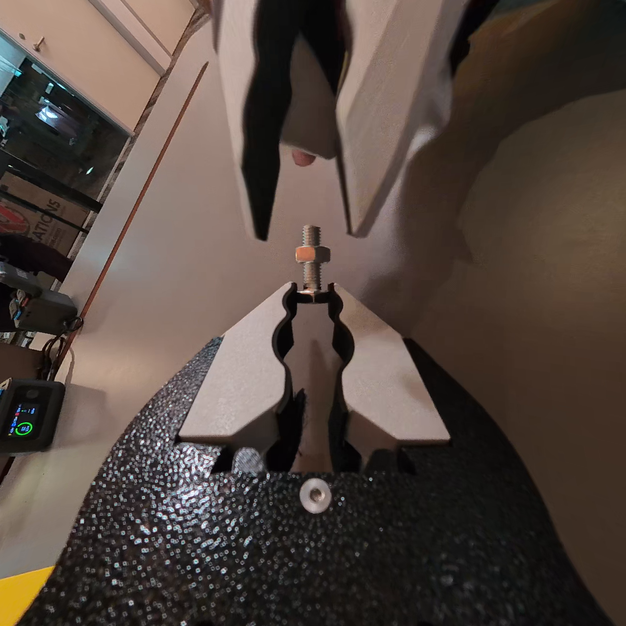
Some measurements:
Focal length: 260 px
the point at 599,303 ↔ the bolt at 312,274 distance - 11.3 cm
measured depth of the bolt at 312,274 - 12.5 cm
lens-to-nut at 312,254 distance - 12.3 cm
